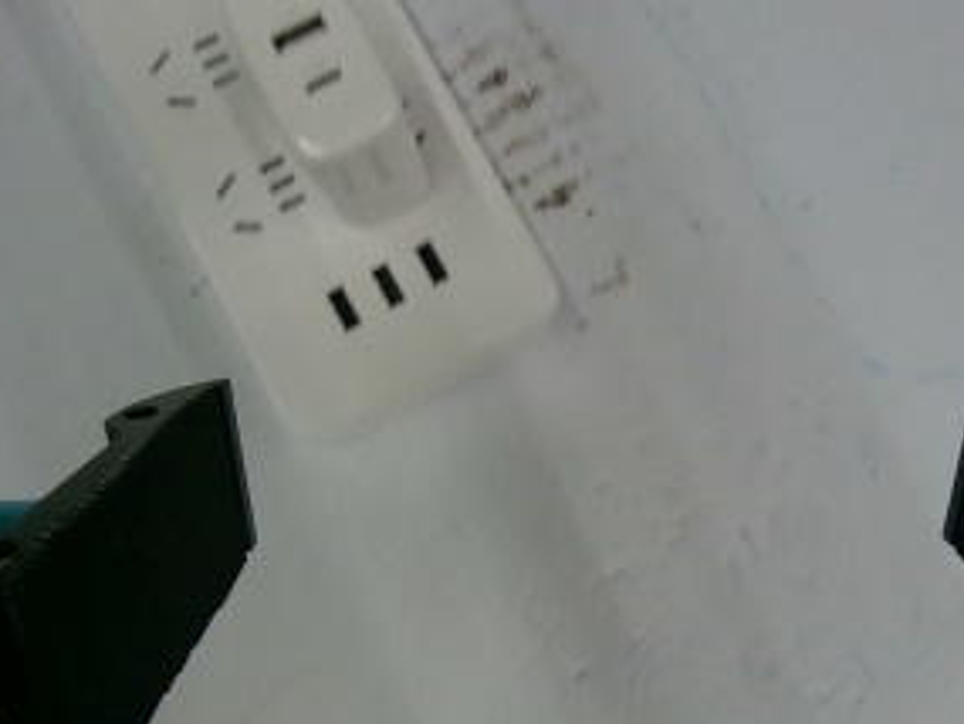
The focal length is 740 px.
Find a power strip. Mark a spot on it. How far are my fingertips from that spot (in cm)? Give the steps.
Where the fingertips would meet: at (581, 448), depth ≈ 11.2 cm
Power strip: at (363, 245), depth ≈ 20.8 cm
Ahead = object depth - fingertip depth = 20.8 - 11.2 = 9.6 cm
Right of the fingertips ≈ -5.4 cm
Down from the fingertips ≈ -5.2 cm
Total distance = sqrt(ahead^2 + right^2 + down^2) = sqrt(9.6^2 + (-5.4)^2 + (-5.2)^2) = 12.2 cm
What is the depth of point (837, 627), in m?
0.233
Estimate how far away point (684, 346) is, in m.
0.239
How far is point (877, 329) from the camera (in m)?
0.244
